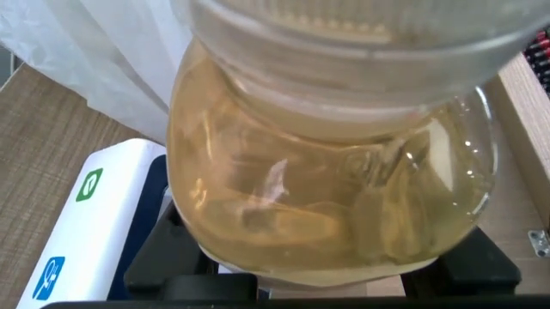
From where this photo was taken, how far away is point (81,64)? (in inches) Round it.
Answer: 6 inches
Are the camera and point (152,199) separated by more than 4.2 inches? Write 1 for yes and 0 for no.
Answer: 1
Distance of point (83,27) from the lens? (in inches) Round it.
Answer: 6 inches
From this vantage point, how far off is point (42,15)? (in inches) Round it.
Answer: 5 inches
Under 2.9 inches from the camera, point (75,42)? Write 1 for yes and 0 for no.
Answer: 0
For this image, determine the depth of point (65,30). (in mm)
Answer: 141 millimeters
